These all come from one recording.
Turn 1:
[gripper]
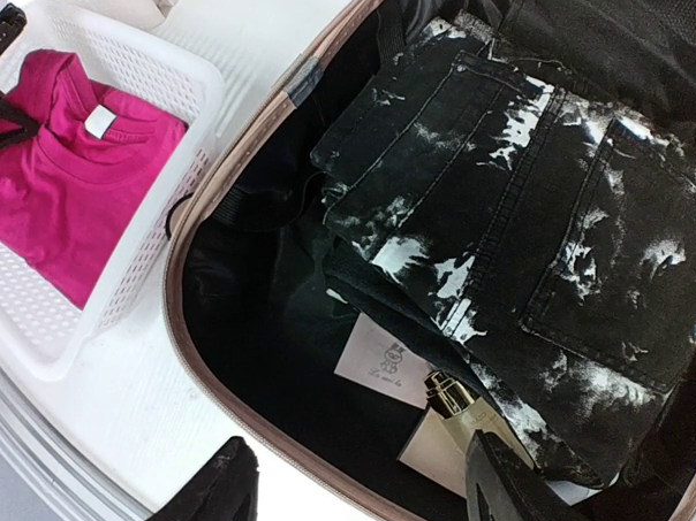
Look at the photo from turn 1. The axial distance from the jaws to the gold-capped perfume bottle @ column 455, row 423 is 104 millimeters.
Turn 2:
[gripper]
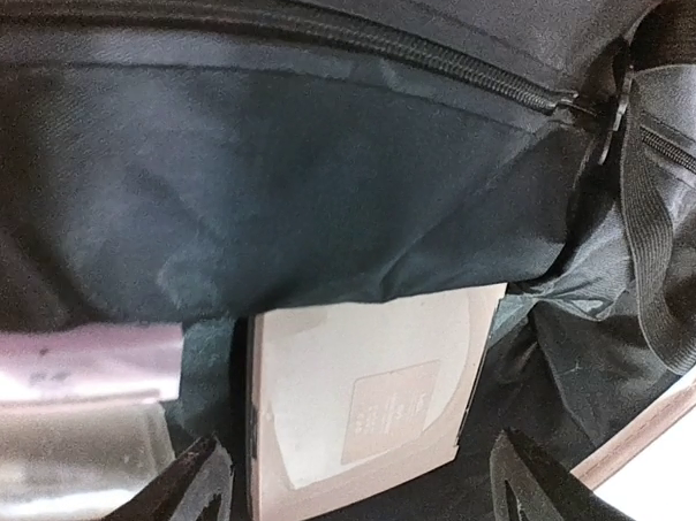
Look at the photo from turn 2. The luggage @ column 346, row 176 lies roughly 69 millimeters from the fingertips.
